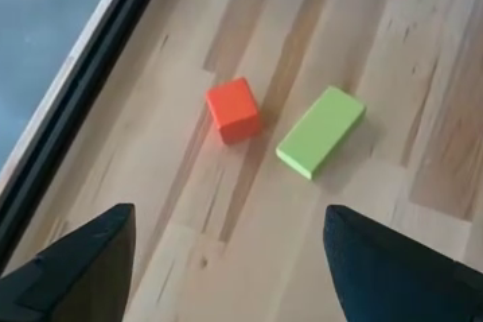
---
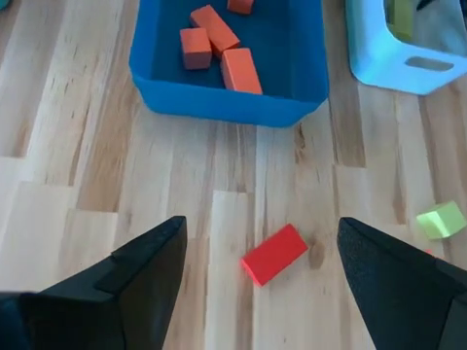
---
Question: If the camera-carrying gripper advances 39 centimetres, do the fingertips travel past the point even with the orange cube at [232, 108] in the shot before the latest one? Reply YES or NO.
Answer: YES

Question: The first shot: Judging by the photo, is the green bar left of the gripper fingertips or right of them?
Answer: Right

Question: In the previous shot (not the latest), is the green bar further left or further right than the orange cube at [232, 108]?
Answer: Right

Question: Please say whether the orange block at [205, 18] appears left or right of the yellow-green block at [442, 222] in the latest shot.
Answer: Left

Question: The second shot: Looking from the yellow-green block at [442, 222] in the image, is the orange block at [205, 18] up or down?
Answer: Up

